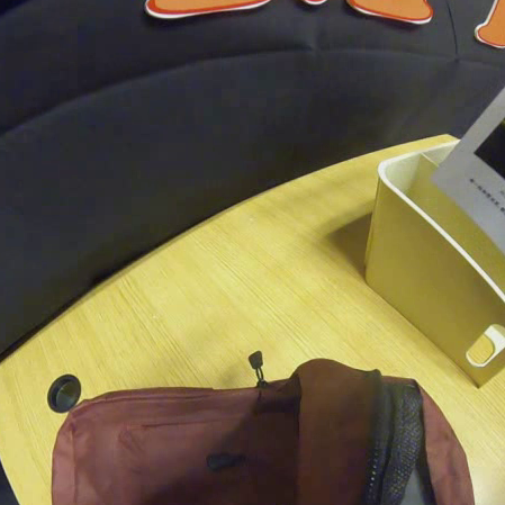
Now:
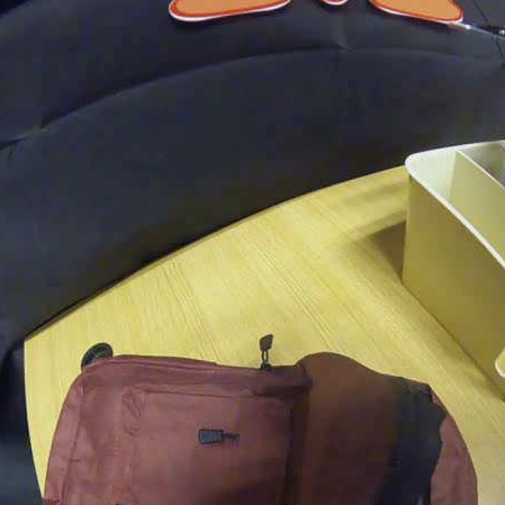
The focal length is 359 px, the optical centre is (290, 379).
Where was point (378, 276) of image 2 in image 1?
[341, 276]
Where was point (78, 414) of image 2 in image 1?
[72, 460]
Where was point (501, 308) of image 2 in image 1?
[470, 304]
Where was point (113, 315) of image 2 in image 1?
[71, 343]
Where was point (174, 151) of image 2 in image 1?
[129, 162]
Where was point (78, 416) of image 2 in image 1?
[73, 462]
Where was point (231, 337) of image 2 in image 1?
[205, 355]
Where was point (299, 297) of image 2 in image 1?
[267, 305]
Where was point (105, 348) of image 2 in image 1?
[70, 379]
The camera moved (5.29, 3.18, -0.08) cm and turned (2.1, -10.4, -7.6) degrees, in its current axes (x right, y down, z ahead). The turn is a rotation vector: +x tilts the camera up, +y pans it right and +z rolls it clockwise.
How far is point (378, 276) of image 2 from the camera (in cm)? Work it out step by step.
Match in image 1: (341, 276)
Lens distortion: too large to triangulate
Depth by eye ≈ 44.2 cm
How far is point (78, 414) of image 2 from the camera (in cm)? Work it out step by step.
Match in image 1: (72, 460)
Lens distortion: too large to triangulate
Depth by eye ≈ 31.1 cm
